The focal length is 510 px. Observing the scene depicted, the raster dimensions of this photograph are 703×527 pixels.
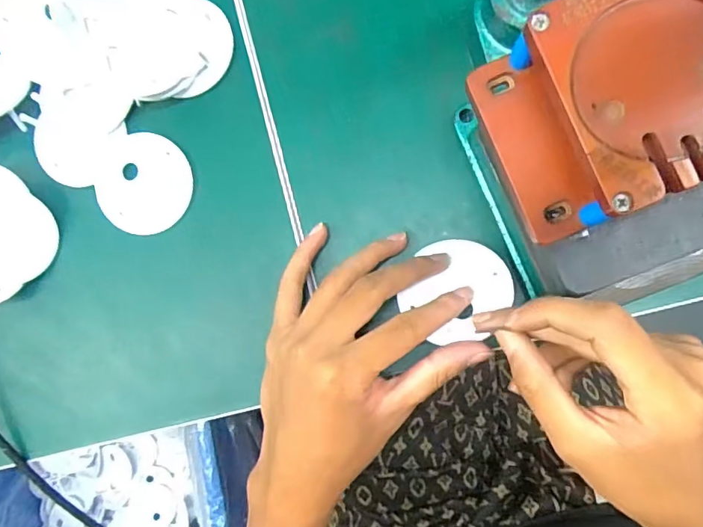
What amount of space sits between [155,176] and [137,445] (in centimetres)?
54.6

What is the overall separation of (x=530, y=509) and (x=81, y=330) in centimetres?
35.1

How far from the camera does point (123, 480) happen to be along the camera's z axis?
719 mm

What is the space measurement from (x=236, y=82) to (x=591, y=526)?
1.277ft

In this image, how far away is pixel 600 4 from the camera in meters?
0.198

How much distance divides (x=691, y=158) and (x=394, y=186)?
15.7 centimetres

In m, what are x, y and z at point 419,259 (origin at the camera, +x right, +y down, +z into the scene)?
(0.037, -0.002, 0.281)

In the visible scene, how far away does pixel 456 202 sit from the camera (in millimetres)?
309

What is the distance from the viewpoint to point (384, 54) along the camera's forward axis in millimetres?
316

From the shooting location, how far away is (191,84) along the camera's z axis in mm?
313

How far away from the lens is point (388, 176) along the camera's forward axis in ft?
1.035

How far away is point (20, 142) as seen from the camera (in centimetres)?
32.5

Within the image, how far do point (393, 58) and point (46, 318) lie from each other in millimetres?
278

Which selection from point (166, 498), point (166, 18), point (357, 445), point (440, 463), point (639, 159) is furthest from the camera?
point (166, 498)

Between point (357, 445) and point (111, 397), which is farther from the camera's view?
point (111, 397)

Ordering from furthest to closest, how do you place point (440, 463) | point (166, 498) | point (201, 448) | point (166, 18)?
point (166, 498) → point (201, 448) → point (440, 463) → point (166, 18)

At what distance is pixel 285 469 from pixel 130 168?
0.685 feet

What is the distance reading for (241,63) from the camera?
12.57 inches

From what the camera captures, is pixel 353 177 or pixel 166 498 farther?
pixel 166 498

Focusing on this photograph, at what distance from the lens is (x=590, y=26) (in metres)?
0.198

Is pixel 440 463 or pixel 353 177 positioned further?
pixel 440 463

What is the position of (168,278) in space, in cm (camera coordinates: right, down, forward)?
(-11.7, 1.0, 32.2)

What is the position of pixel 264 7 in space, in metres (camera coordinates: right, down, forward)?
(-0.055, -0.162, 0.323)
